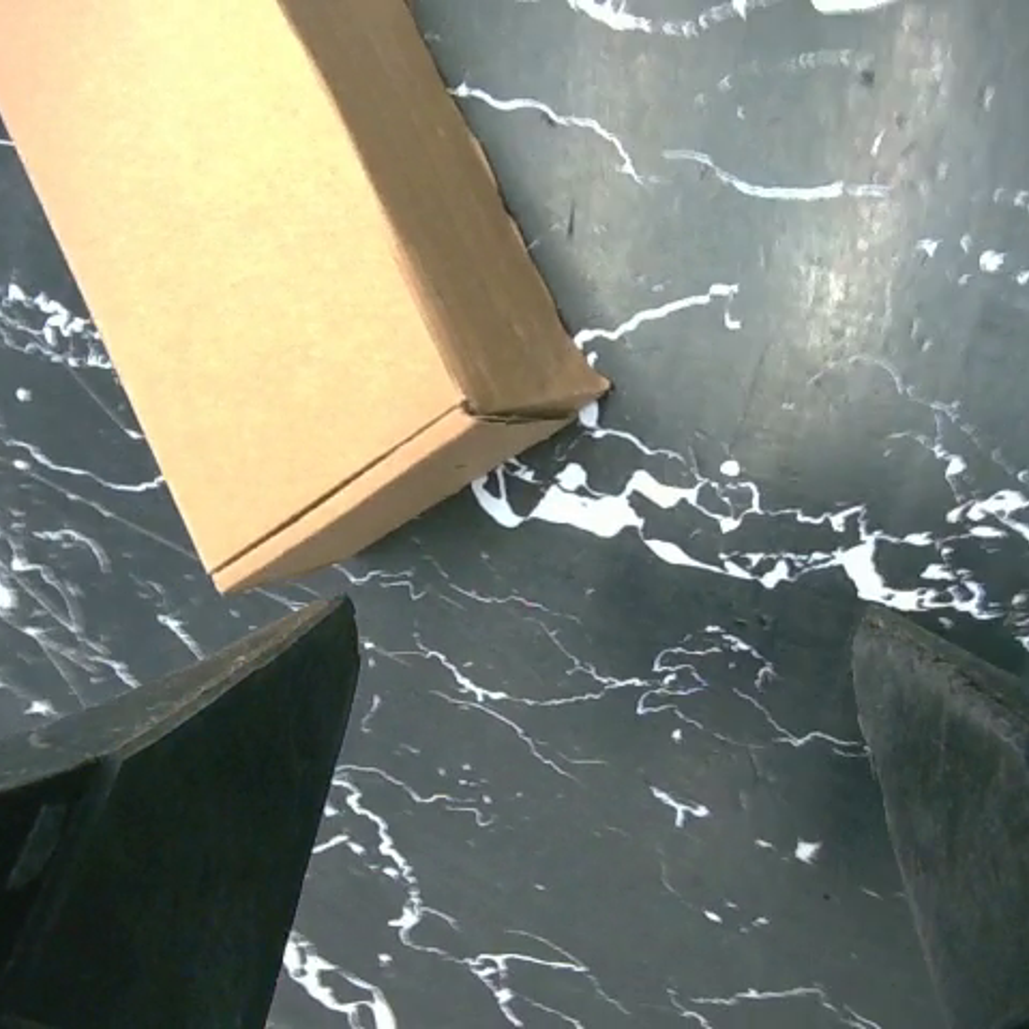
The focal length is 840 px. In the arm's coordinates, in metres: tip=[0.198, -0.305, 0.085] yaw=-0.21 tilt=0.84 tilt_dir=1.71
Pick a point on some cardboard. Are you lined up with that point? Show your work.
Cardboard: pixel (318, 299)
Where the gripper would land if it went straight down: (702, 571)
Gap right in the picture ≈ -0.072 m
Gap up in the picture ≈ 0.064 m
Picture right, in the arm's axes = (cos(yaw), sin(yaw)) = (cos(-0.21), sin(-0.21)) = (0.978, -0.208)
Picture up, in the arm's axes = (-sin(yaw), cos(yaw)) = (0.208, 0.978)
Move = gap right × picture right + gap up × picture up = -0.072 × (0.978, -0.208) + 0.064 × (0.208, 0.978) = (-0.057, 0.078) m
Goal = tip + move = (0.198, -0.305) + (-0.057, 0.078) = (0.141, -0.227) m
Length of the move = √((-0.057)² + 0.078²) = 0.097 m
Lined up (within 0.02 m)? 0.097 ≥ 0.02, so no
